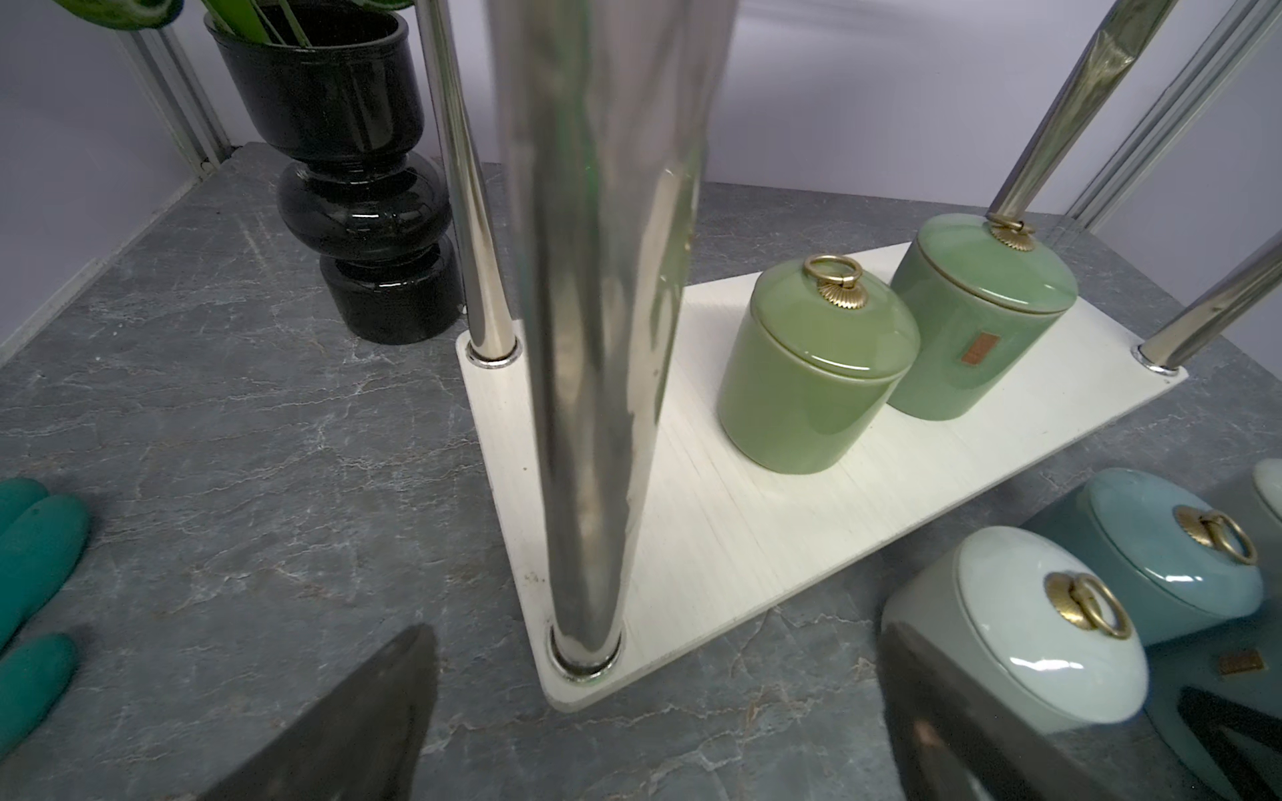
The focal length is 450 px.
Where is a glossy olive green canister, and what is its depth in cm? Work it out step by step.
Location: (821, 357)
Edge pixels: (743, 317), (875, 411)
Apparent size = sqrt((875 - 743)^2 + (411 - 317)^2) = 162 px
Actual size: about 6.8 cm
Distance = focal length * actual size / apparent size = 450 * 6.8 / 162 = 18.9 cm
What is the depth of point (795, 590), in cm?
19.8
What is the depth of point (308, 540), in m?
0.245
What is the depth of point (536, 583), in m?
0.183
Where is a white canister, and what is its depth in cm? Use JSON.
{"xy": [1008, 605], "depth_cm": 18.2}
